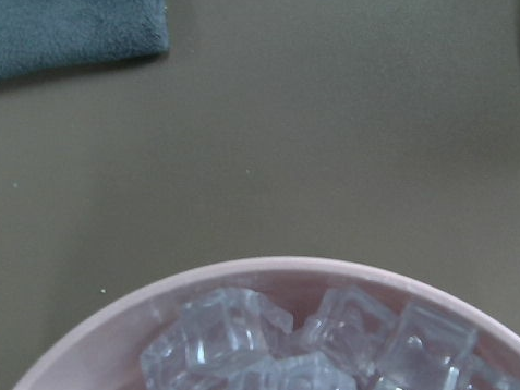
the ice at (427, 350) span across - 23 millimetres
